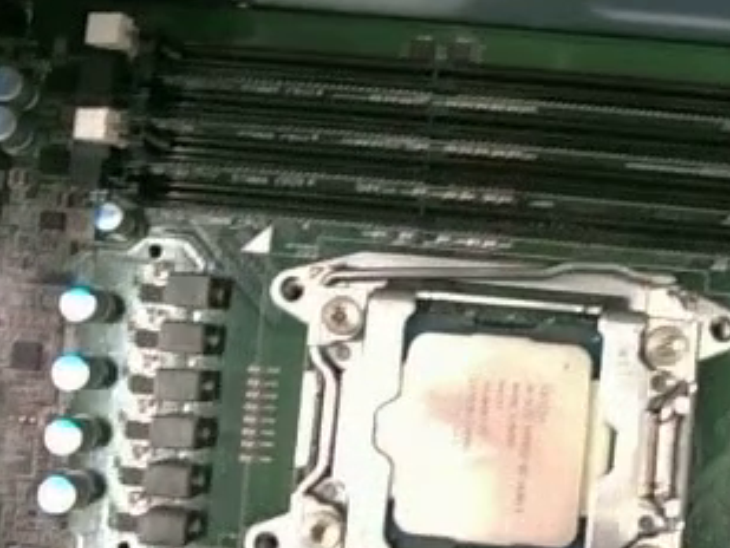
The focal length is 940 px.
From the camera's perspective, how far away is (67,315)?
20.8cm

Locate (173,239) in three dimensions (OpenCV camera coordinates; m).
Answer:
(-0.042, -0.007, 0.215)

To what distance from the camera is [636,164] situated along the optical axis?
20.2 centimetres

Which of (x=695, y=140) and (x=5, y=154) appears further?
(x=5, y=154)

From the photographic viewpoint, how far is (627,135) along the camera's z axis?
0.663ft

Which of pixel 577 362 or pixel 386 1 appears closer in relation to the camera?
pixel 577 362

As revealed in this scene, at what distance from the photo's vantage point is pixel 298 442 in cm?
20.2

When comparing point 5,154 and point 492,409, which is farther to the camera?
point 5,154

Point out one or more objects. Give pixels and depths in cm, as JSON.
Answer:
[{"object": "socketed cpu", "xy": [490, 452], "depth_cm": 19.2}]

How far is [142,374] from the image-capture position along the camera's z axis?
0.692 ft

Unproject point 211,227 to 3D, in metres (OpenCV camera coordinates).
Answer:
(-0.034, -0.010, 0.215)

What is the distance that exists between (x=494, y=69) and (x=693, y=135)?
0.149 ft

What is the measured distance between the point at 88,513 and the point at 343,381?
65 millimetres

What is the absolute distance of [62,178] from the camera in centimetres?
22.1

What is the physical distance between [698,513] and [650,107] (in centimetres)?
8.9

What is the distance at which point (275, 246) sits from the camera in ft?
0.696

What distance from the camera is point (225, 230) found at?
0.702 feet

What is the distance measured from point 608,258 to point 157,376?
0.329 ft
